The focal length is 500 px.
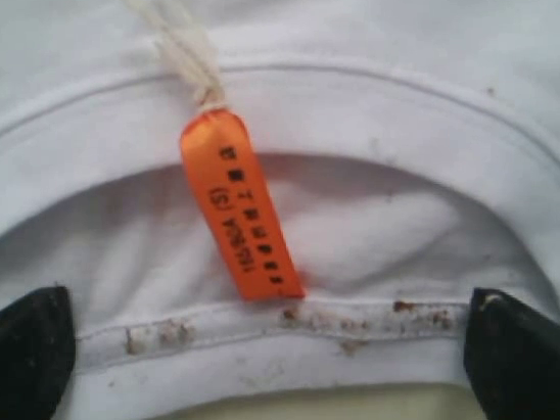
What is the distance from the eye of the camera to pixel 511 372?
0.340ft

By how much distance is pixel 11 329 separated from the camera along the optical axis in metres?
0.09

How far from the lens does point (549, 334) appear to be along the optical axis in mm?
96

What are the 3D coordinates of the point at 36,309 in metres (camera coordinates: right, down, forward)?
(-0.049, 0.020, 0.102)

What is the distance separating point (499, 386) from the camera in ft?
0.35

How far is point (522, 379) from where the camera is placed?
0.327 ft

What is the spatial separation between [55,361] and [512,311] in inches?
3.80

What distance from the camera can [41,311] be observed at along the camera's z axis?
0.10 metres

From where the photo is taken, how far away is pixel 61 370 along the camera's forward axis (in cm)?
11.4

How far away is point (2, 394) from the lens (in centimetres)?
9.1

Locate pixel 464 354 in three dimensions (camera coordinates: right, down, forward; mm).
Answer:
(45, 35, 126)

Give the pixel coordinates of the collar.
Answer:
(352, 91)
